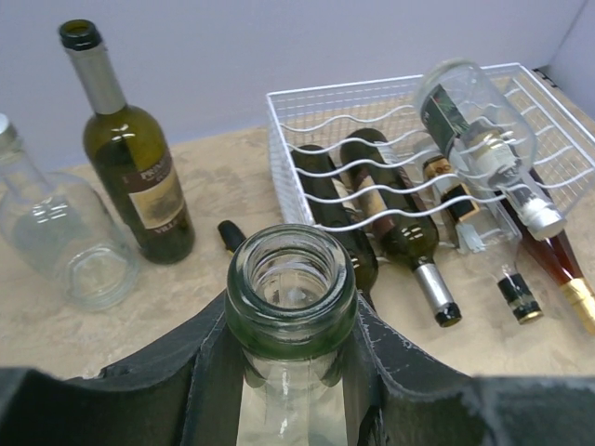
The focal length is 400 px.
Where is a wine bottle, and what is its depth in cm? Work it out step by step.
Pixel: (126, 149)
Edge pixels: (88, 158), (157, 124)
Apparent size = √((157 - 88)² + (158 - 124)²) = 77 px
Actual size ≈ 7.1 cm
Depth = focal length · actual size / apparent size = 400 · 7.1 / 77 = 36.9 cm
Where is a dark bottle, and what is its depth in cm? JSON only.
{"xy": [335, 216], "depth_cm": 46.9}
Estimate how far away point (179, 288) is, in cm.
49.5
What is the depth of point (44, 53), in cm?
49.3
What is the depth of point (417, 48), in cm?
70.2
